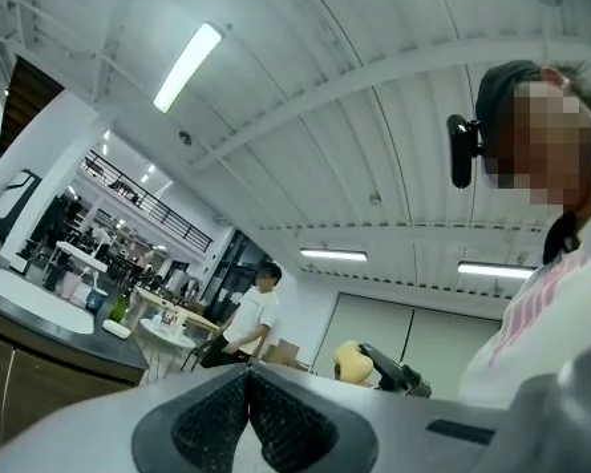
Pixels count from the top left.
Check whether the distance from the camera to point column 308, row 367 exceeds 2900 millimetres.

Yep.

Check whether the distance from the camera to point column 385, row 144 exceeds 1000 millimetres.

Yep.

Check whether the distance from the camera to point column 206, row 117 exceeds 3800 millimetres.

Nope.

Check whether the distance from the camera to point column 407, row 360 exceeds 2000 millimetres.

Yep.

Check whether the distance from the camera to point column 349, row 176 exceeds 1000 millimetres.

Yep.

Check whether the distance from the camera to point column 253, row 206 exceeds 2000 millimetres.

Yep.

